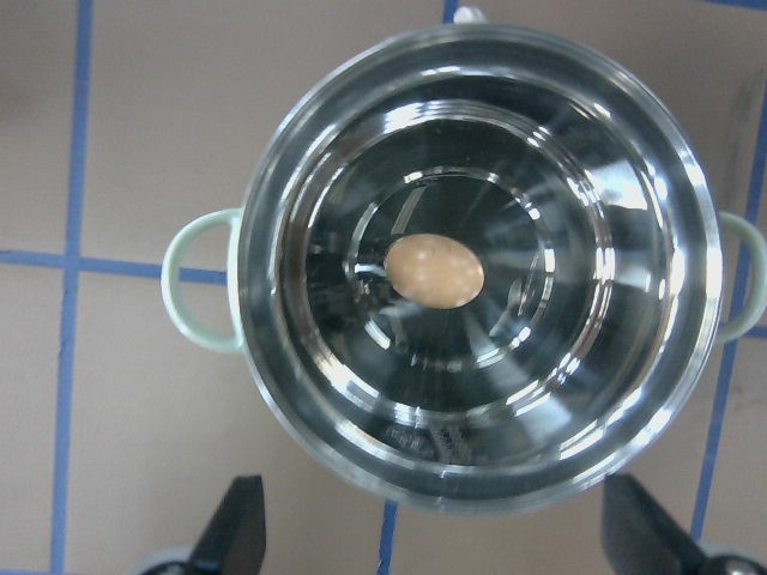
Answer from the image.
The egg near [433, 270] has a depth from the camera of 32.3 centimeters.
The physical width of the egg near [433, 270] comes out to 6.0 centimeters.
